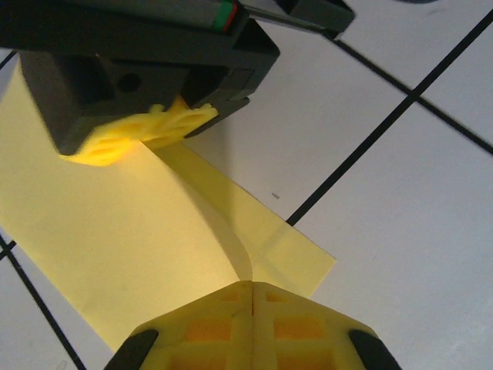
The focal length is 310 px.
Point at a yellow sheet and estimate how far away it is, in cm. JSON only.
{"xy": [134, 240], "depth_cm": 15.2}
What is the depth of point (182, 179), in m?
0.152
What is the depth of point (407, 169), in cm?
13.0
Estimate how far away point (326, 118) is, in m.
0.142
